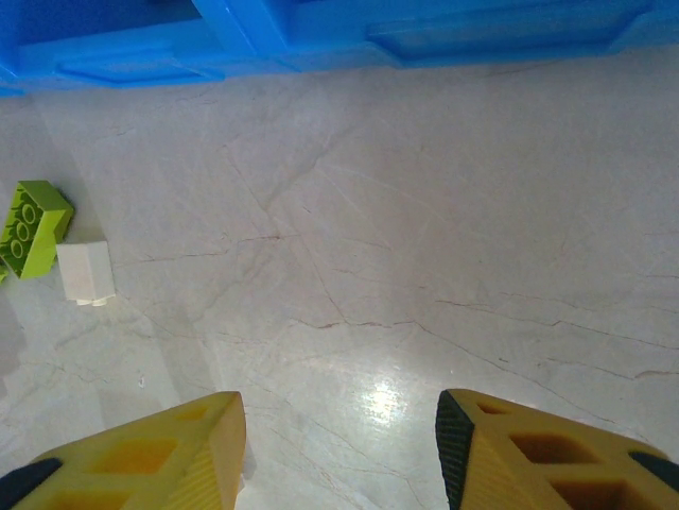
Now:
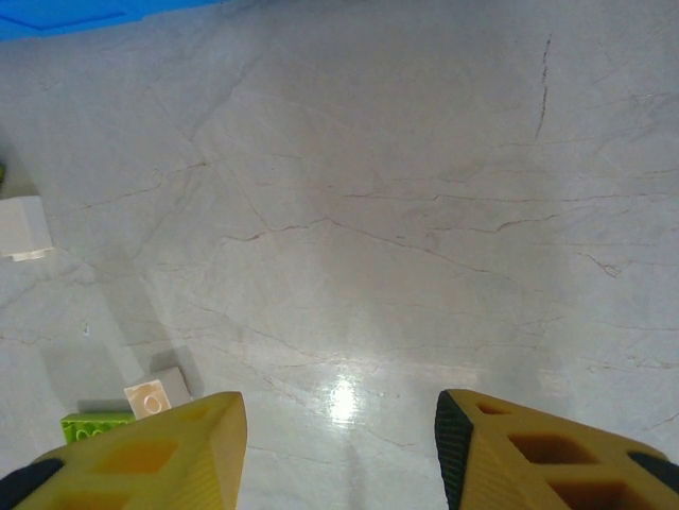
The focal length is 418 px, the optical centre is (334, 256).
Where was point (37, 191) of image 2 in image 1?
[104, 236]
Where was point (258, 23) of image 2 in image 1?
[355, 89]
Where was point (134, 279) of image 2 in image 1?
[193, 343]
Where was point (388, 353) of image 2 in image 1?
hidden
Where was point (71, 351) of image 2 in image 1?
[126, 398]
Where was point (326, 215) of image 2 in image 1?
[413, 318]
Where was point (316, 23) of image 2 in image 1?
[427, 97]
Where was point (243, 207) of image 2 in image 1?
[317, 292]
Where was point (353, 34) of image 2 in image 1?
[473, 114]
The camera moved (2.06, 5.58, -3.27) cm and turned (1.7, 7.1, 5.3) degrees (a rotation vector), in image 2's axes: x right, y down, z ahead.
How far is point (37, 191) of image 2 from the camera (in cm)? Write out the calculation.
Match in image 1: (104, 236)
Lens distortion: small
Corrected for the turn = (104, 236) rotated by (-1.7, -7.1, -5.3) degrees = (31, 273)
Shift in y = 273 − 191 = 82 px
Pixels from centre = 273 − 256 = 17 px
Depth = (focal length × move down − pixels from centre × move ahead) ÷ shift = (418 × 5.58 − 17 × (-3.27)) ÷ 82 = (2332.44 − (-55.59)) ÷ 82 = 2388.03 ÷ 82 = 29.1 cm
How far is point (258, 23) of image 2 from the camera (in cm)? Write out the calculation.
Match in image 1: (355, 89)
Lens distortion: small
Corrected for the turn = (355, 89) rotated by (-1.7, -7.1, -5.3) degrees = (288, 104)
Shift in y = 104 − 23 = 81 px
Pixels from centre = 104 − 256 = -152 px
Depth = (focal length × move down − pixels from centre × move ahead) ÷ shift = (418 × 5.58 − (-152) × (-3.27)) ÷ 81 = (2332.44 − 497.04) ÷ 81 = 1835.4 ÷ 81 = 22.7 cm
